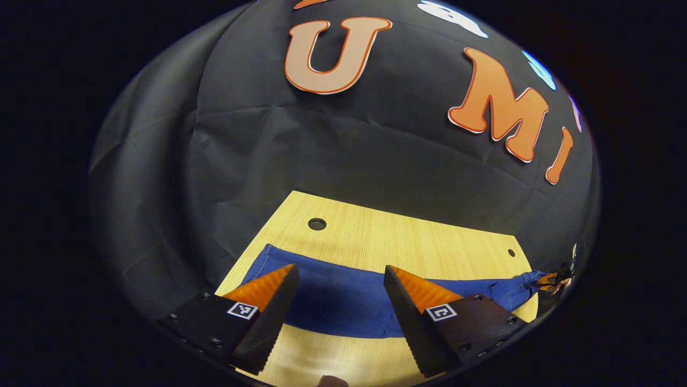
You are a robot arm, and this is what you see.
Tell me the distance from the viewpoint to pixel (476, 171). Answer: 399 mm
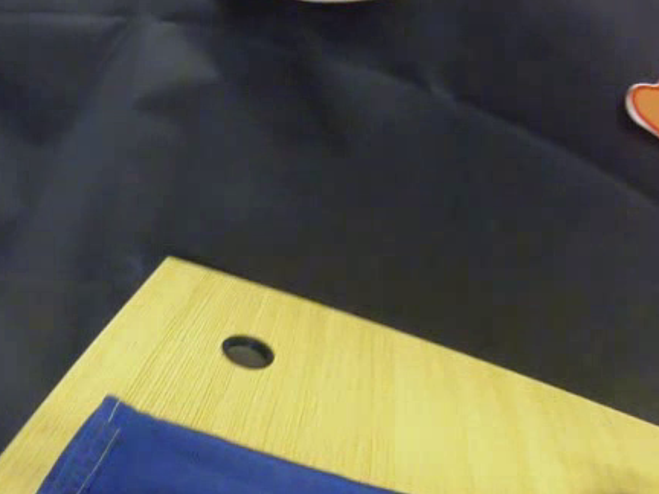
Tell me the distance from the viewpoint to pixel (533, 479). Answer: 458 mm
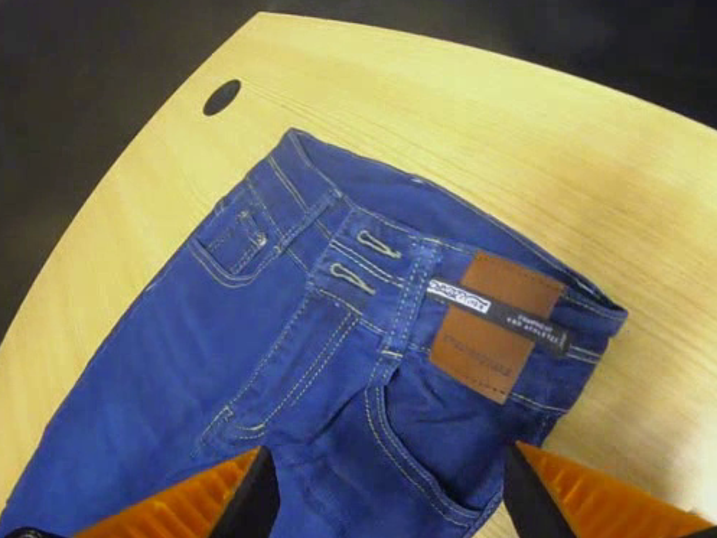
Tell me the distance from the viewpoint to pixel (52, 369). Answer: 435 mm
